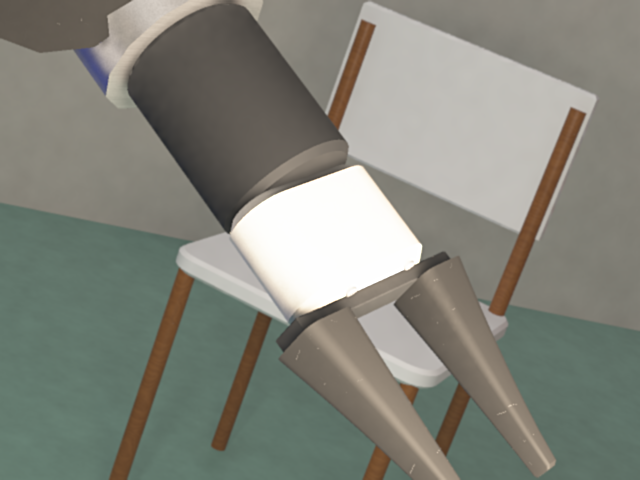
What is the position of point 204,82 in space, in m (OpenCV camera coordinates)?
(-0.043, -0.059, 0.537)

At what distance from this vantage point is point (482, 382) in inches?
21.34

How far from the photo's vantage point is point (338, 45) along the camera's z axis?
3.524m

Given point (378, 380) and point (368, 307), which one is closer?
point (378, 380)

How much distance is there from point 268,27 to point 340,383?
299.6 cm

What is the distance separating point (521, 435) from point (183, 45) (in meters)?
0.194

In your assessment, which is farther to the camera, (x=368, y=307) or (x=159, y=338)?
(x=159, y=338)

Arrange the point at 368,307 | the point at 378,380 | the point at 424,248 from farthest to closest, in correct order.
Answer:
the point at 424,248 > the point at 368,307 > the point at 378,380

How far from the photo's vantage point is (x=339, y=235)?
530 mm

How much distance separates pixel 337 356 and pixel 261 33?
137 mm

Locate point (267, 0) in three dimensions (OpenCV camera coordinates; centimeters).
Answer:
(-12.5, -57.2, 341.7)

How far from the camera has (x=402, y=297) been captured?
0.558 meters

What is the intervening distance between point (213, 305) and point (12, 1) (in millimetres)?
2712

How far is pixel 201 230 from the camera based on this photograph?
11.825 feet

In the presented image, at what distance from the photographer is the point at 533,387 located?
11.328ft

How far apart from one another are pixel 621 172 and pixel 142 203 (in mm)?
1346

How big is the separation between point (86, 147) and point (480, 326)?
2.945m

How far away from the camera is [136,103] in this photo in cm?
56.2

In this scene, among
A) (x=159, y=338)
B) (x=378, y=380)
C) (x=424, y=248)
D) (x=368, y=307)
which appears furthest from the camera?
(x=424, y=248)

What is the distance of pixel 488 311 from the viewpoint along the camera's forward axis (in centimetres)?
234.3

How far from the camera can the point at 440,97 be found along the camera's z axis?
233.4 cm

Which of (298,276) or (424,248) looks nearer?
(298,276)

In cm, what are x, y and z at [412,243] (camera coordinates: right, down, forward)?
(3.5, 0.1, 54.8)
